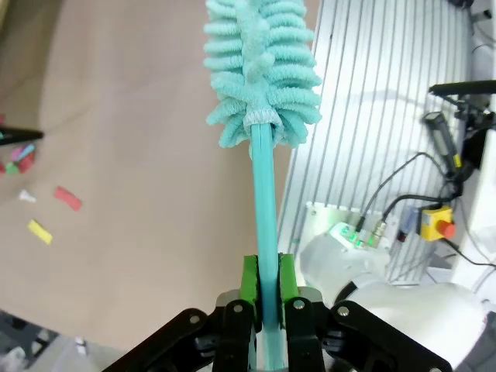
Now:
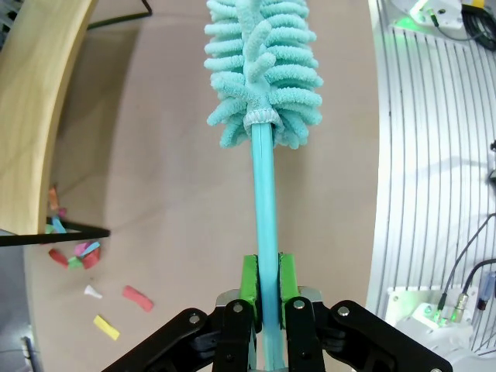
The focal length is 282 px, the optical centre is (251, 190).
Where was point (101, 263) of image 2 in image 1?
[35, 166]
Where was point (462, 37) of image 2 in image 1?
out of view
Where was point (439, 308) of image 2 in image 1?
[356, 230]
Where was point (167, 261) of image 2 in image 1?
[94, 160]
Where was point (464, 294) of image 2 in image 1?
[383, 221]
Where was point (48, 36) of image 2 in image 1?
out of view
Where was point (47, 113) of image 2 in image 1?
out of view
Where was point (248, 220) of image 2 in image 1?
[171, 121]
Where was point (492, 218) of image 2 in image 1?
[421, 156]
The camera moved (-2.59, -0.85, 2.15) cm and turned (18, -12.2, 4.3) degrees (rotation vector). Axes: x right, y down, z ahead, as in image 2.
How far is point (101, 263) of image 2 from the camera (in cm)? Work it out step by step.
Match in image 1: (35, 166)
Lens distortion: too large to triangulate
Depth ≈ 40.0 cm
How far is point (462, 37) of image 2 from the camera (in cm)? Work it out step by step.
Match in image 1: out of view, so can't triangulate
Depth ≈ 50.5 cm
